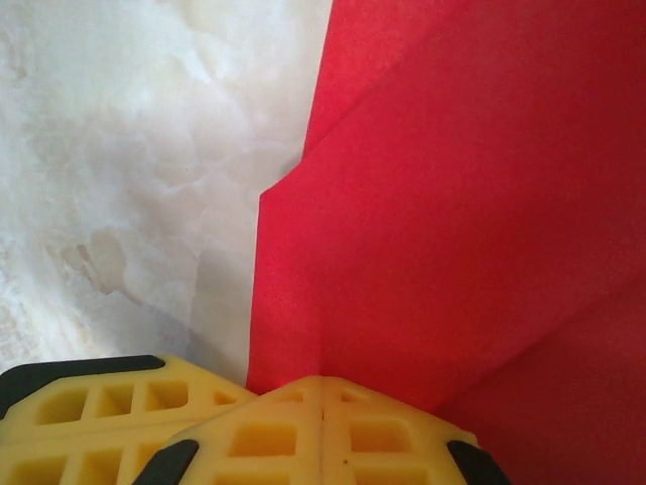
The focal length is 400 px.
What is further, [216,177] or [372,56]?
[216,177]

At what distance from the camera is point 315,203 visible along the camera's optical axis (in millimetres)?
77

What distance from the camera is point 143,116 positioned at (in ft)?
0.347

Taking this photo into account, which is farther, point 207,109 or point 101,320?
point 101,320

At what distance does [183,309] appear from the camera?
0.398 ft

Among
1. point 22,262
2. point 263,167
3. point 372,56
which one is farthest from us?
point 22,262

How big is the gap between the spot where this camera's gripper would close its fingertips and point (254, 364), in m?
0.023

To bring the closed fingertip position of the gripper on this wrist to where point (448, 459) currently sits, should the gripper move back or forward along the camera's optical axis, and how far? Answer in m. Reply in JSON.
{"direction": "back", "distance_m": 0.035}

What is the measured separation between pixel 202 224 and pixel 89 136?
0.057 m

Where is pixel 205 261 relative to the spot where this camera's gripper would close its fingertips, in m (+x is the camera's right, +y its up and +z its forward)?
(-0.033, 0.031, 0.014)

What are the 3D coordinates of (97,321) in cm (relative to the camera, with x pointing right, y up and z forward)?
(-9.6, -3.2, 16.7)

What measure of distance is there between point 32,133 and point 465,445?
17.9 cm

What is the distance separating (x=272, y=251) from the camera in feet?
0.292

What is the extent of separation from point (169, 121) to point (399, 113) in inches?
2.56

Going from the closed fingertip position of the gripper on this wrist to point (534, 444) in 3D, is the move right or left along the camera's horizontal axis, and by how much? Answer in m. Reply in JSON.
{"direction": "right", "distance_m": 0.033}

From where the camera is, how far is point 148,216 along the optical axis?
0.118m

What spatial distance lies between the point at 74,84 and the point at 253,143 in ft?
0.260

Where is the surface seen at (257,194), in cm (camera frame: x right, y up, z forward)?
(-1.5, 1.2, 8.8)

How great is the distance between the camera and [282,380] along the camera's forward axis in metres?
0.099

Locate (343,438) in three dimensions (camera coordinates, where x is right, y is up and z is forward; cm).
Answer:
(0.3, -3.1, 6.5)

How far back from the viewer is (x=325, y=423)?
2.70 inches

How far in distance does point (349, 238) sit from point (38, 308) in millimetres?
214

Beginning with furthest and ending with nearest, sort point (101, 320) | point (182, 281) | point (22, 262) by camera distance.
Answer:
point (22, 262), point (101, 320), point (182, 281)

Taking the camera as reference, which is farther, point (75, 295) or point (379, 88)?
point (75, 295)

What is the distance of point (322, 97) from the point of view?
6.9 cm

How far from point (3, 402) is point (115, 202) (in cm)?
6.2

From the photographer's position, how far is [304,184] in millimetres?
77
